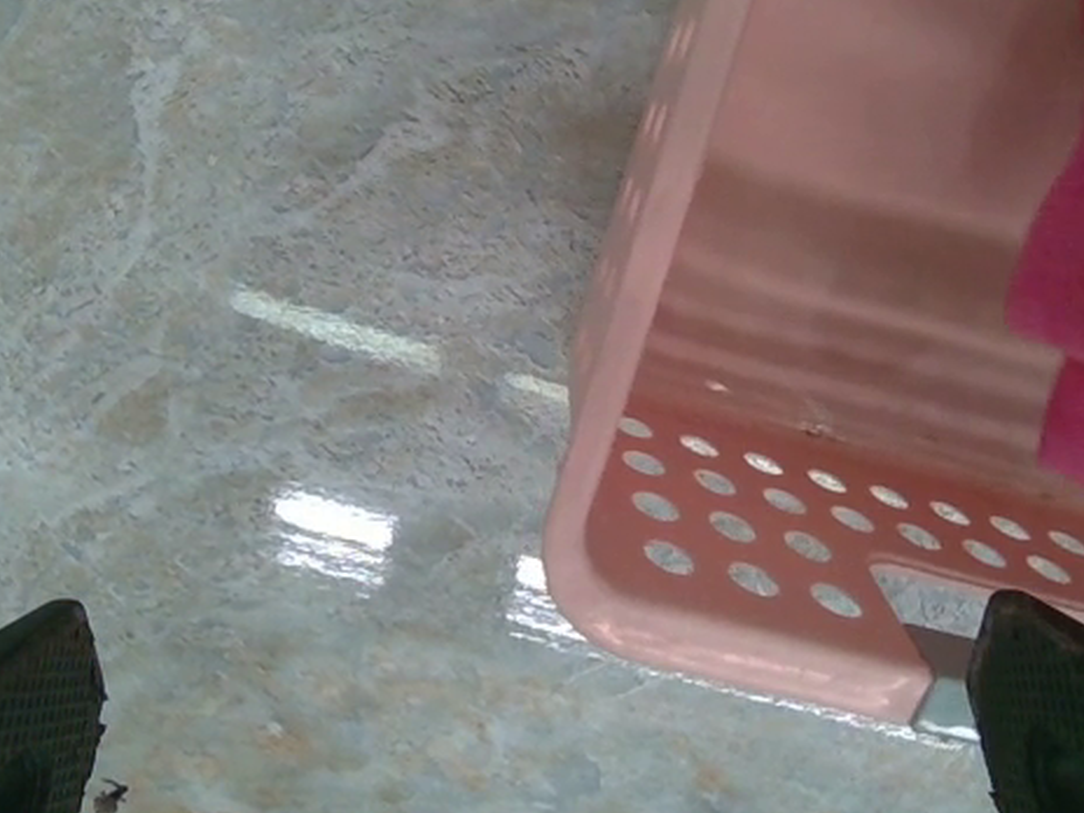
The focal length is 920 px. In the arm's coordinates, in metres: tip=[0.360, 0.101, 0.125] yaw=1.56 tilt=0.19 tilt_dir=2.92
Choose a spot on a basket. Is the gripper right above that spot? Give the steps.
Basket: at (807, 395)
Where the gripper would land: (512, 333)
Gap right in the picture ≈ 0.069 m
Gap up in the picture ≈ -0.016 m
Picture right, in the arm's axes = (cos(yaw), sin(yaw)) = (cos(1.56), sin(1.56)) = (0.011, 1.000)
Picture up, in the arm's axes = (-sin(yaw), cos(yaw)) = (-1.000, 0.011)
Move = gap right * picture right + gap up * picture up = 0.069 * (0.011, 1.000) + (-0.016) * (-1.000, 0.011) = (0.017, 0.069) m
Goal = tip + move = (0.360, 0.101) + (0.017, 0.069) = (0.377, 0.170) m
Length of the move = sqrt(0.017^2 + 0.069^2) = 0.071 m
Lined up (within 0.02 m)? 0.071 >= 0.02, so no
